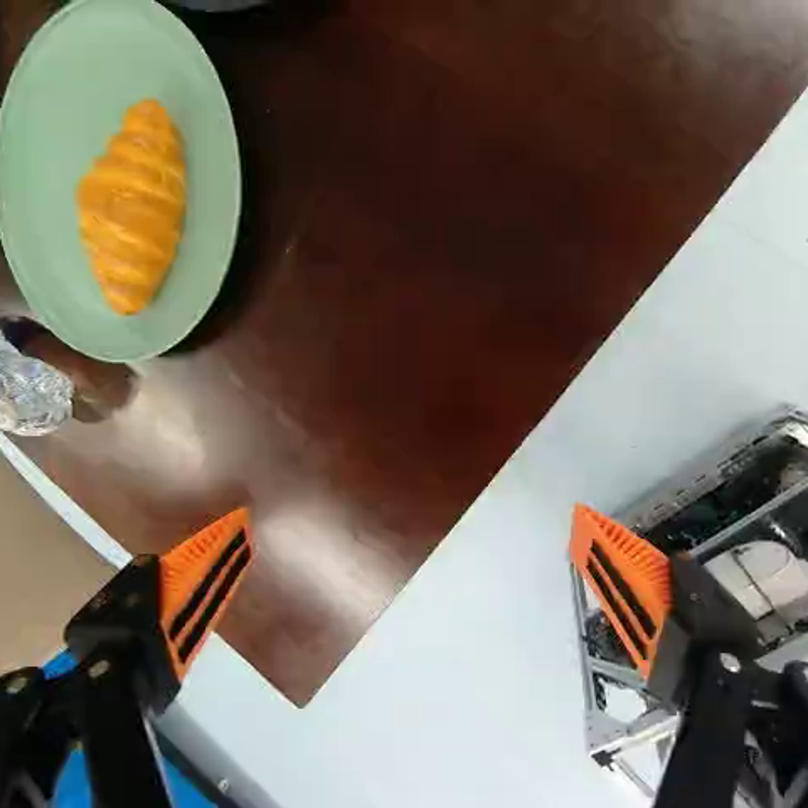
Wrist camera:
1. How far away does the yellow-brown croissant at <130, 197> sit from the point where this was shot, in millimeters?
Close to 263 mm.
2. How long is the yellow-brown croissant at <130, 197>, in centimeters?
Around 13.5 cm long.
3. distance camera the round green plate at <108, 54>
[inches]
It's 11.0 in away.
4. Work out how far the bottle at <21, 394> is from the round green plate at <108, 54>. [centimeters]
I get 26.9 cm.
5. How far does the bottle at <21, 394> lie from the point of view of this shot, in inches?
Close to 13.0 in.
